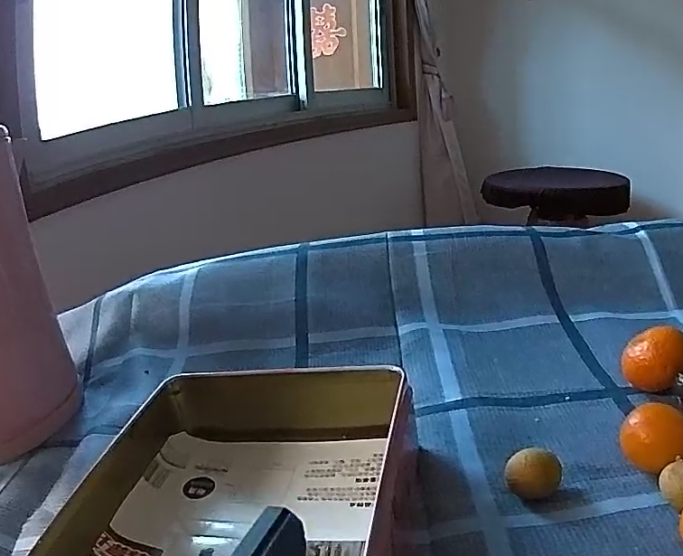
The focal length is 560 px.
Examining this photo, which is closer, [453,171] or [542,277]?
[542,277]

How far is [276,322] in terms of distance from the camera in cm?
44.8

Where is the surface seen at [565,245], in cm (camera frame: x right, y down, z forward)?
(19.5, -3.2, 46.4)

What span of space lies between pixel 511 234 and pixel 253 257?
0.234 metres

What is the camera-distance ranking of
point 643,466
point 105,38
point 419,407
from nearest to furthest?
point 643,466 → point 419,407 → point 105,38

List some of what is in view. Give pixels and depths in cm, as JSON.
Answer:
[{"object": "open pink tin", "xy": [330, 481], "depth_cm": 27.6}]

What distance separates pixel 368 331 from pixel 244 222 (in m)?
1.276

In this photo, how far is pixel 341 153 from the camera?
2.054m

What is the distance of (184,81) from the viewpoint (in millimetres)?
1489

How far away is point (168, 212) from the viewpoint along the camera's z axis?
1.403m

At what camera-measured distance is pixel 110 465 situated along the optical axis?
0.838 feet

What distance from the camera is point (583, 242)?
1.524 feet

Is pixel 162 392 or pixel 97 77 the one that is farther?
pixel 97 77

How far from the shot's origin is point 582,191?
198.0 centimetres

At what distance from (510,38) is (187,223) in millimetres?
1826

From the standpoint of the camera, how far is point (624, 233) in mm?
466

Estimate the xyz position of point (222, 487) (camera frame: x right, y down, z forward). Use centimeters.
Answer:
(-7.0, 11.0, 28.5)

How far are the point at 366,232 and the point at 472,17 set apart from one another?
1.242 metres
